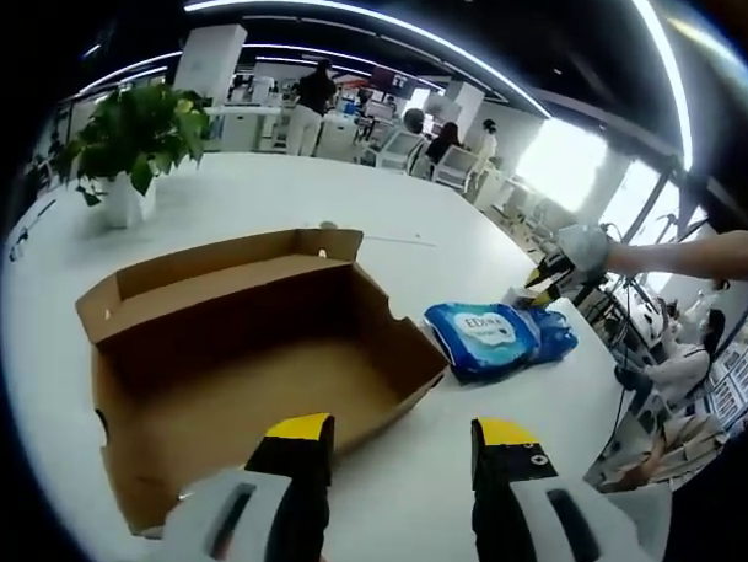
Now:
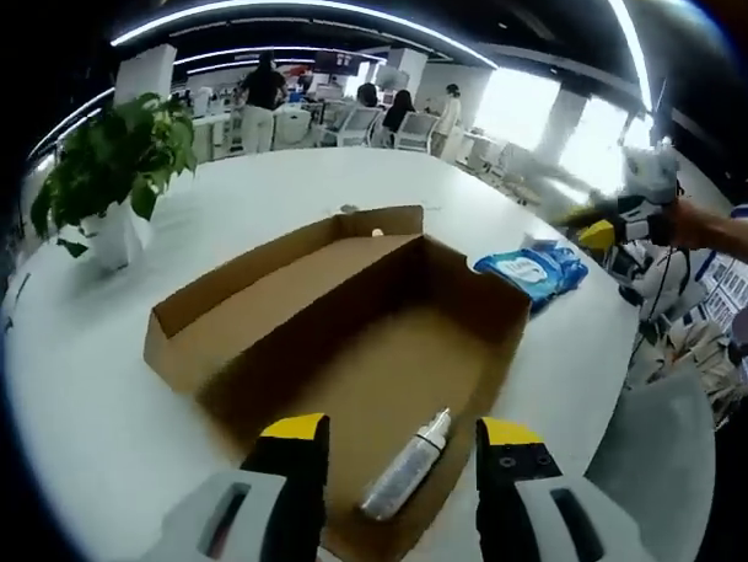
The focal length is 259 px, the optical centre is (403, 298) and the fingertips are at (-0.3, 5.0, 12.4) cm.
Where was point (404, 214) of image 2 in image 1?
[348, 239]
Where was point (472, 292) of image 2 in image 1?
[389, 337]
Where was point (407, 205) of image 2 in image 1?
[354, 230]
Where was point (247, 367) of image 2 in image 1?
[146, 338]
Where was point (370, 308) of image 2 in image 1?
[283, 326]
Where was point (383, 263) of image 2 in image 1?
[298, 282]
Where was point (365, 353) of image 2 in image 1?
[263, 368]
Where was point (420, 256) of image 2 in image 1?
[349, 286]
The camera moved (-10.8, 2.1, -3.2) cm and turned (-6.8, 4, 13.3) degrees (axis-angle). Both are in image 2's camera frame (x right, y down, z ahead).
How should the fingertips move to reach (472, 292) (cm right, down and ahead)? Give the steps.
Same point in image 1: (389, 337)
Lens distortion: small
Without the rotation = (389, 337) rotated by (6.8, -4, -13.3) degrees = (377, 311)
Shift in x = 377 − 472 = -95 px
Pixels from centre = 377 − 403 = -26 px
Depth = (focal length × move right − pixels from centre × move ahead) / shift = (259 × (-10.8) − (-26) × (-3.2)) / (-95) = (-2797.2 − 83.2) / (-95) = -2880.4 / (-95) = 30.3 cm
Right of the camera ≈ 8.3 cm
Down from the camera ≈ -0.8 cm
Offset = (right, down, depth) − fingertips = (8.3, -0.8, 30.3) − (-0.3, 5.0, 12.4) = (8.6, -5.8, 17.9) cm
Between the fingers? no
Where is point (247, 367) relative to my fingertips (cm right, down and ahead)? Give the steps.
Same point in image 1: (146, 338)
Lens distortion: too large to triangulate
Depth by eye ≈ 15.9 cm
Right of the camera ≈ -11.3 cm
Down from the camera ≈ 4.9 cm
Offset = (right, down, depth) − fingertips = (-11.3, 4.9, 15.9) − (-0.3, 5.0, 12.4) = (-11.0, -0.1, 3.5) cm
Between the fingers? no
